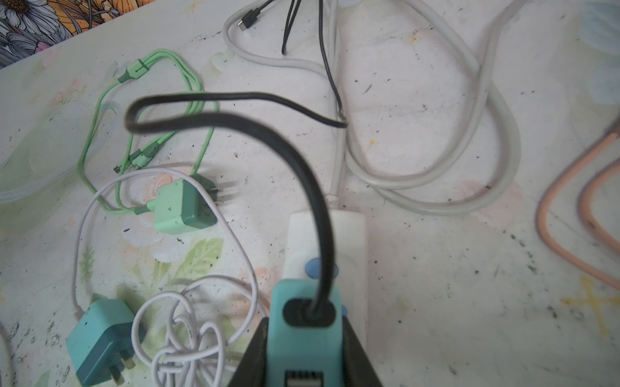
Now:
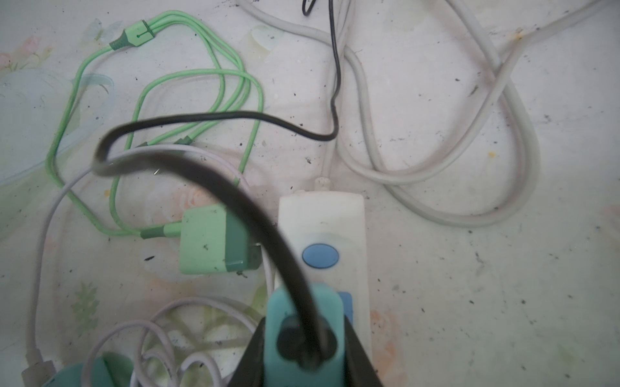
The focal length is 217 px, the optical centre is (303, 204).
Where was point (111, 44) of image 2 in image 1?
[119, 78]
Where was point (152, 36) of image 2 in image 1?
[147, 69]
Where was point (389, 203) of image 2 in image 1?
[287, 185]
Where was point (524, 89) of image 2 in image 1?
[408, 84]
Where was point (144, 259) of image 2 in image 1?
[123, 231]
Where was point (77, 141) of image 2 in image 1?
[94, 150]
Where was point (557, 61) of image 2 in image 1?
[441, 56]
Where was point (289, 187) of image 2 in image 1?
[220, 176]
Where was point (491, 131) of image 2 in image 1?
[375, 122]
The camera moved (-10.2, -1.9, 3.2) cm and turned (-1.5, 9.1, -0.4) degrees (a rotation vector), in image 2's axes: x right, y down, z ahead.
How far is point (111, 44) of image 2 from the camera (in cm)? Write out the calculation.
Match in image 1: (119, 78)
Lens distortion: small, but non-square pixels can throw off triangulation
Depth: about 21.4 cm
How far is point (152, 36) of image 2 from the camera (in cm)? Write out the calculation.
Match in image 1: (147, 69)
Lens distortion: small, but non-square pixels can throw off triangulation
Depth: about 22.4 cm
